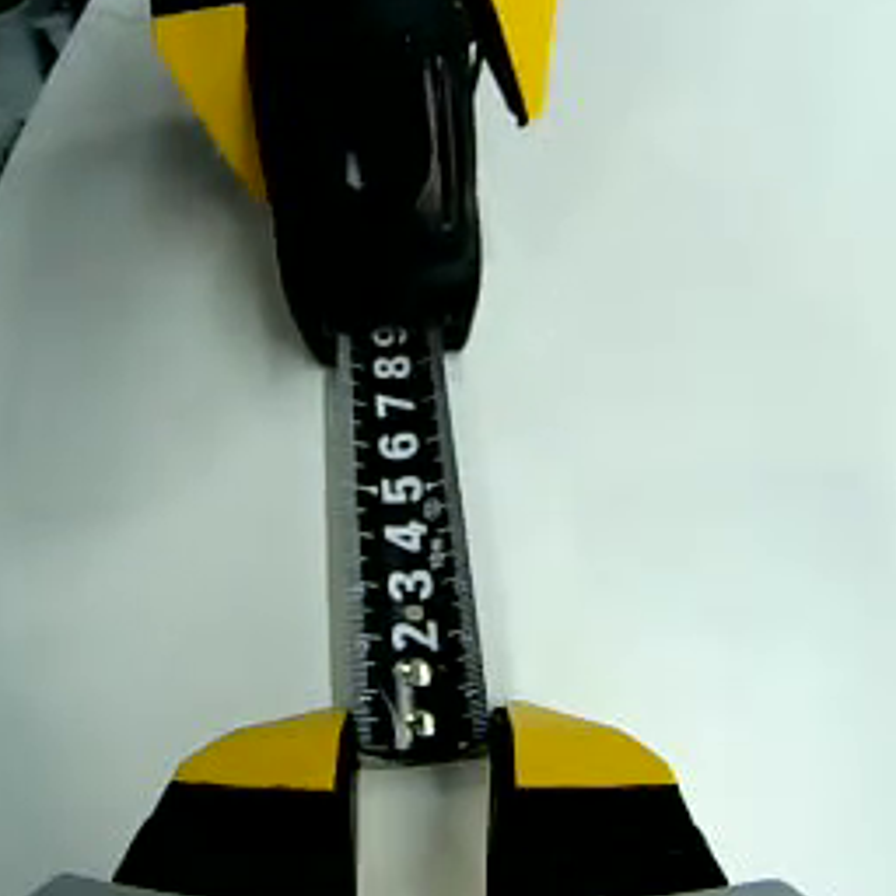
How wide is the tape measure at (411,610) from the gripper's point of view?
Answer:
2.3 cm.
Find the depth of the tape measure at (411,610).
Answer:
12.9 cm.
